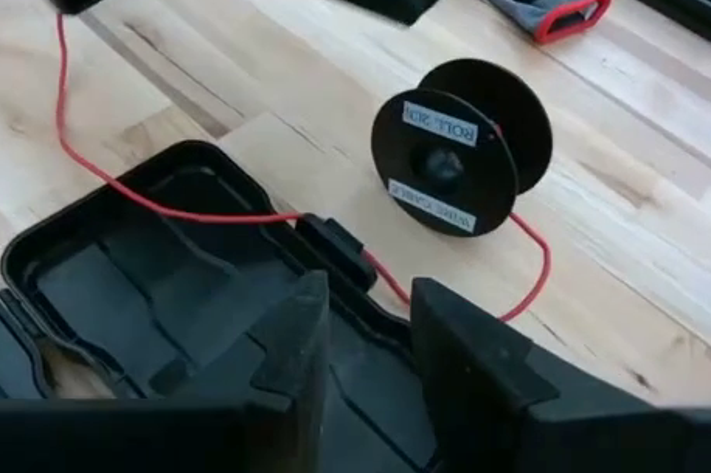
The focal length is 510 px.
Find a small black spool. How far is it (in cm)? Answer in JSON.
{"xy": [463, 138], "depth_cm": 18.8}
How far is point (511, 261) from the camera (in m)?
0.23
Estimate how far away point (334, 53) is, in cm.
29.0
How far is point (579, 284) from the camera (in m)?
0.23
